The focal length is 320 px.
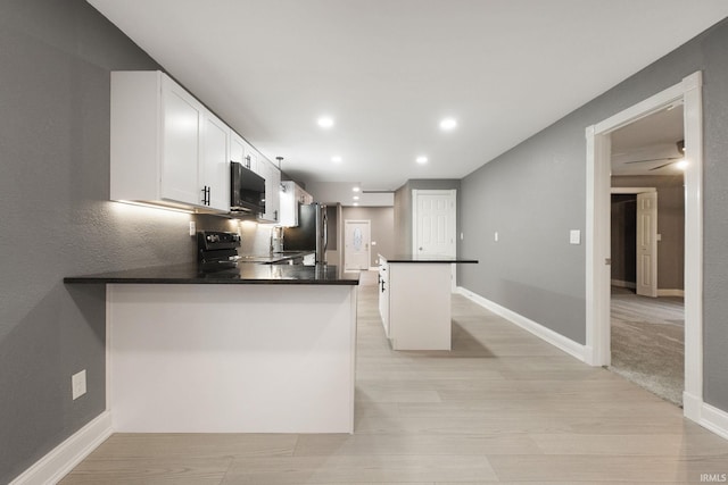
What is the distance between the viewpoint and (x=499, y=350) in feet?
10.5

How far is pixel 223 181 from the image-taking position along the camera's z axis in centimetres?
273

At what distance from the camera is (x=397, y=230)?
8.20m

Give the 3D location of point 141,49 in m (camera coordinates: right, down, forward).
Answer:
(-1.45, -1.26, 2.08)

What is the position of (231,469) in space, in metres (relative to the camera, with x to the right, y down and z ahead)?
(-0.64, 1.09, 1.54)

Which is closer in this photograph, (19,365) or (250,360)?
(19,365)

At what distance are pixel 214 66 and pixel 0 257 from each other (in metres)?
1.73

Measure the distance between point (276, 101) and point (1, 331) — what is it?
2.37m

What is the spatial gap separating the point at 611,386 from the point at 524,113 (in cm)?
250

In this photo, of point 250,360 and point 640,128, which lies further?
point 640,128

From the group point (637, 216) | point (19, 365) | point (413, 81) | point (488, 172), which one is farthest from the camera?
point (637, 216)

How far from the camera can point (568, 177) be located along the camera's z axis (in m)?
3.20

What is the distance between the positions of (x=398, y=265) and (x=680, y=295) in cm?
644

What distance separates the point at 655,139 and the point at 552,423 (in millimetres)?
4055

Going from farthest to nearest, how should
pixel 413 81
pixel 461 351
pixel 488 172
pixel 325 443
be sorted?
pixel 488 172
pixel 461 351
pixel 413 81
pixel 325 443

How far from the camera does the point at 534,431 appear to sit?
72.4 inches

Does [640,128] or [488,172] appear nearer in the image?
[640,128]

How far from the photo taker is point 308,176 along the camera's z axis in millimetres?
6277

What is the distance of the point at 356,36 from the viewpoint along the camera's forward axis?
6.45 feet

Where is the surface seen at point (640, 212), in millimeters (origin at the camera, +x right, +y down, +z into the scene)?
(5693, -608, 6566)

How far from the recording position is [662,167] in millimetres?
5262

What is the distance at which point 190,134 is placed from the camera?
217 centimetres

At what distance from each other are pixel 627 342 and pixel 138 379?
4.39 m
